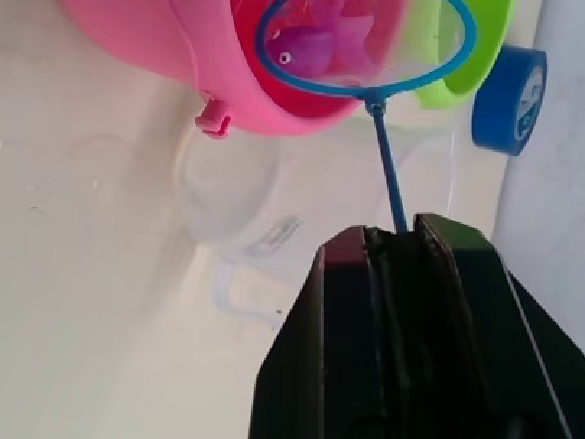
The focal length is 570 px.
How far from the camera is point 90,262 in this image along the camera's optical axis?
10.56 inches

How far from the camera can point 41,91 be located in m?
0.225

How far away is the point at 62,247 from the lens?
25.5 cm

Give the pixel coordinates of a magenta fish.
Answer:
(324, 46)

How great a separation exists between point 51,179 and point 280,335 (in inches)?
7.83

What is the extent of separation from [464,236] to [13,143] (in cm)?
19.9

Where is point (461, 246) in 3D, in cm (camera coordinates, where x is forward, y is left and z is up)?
(7.1, -2.2, -0.3)

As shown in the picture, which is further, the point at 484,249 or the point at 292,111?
the point at 292,111

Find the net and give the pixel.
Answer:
[366, 32]

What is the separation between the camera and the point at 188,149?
0.952 feet

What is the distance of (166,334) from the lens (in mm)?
323

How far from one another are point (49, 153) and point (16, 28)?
0.049 m

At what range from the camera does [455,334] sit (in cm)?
6.3

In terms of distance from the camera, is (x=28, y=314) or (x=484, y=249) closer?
(x=484, y=249)

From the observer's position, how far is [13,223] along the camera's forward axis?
0.769 feet

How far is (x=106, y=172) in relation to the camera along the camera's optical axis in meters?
0.259

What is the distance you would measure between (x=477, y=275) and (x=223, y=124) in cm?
14.8

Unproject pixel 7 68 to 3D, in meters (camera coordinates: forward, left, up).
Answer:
(0.213, 0.101, 0.054)
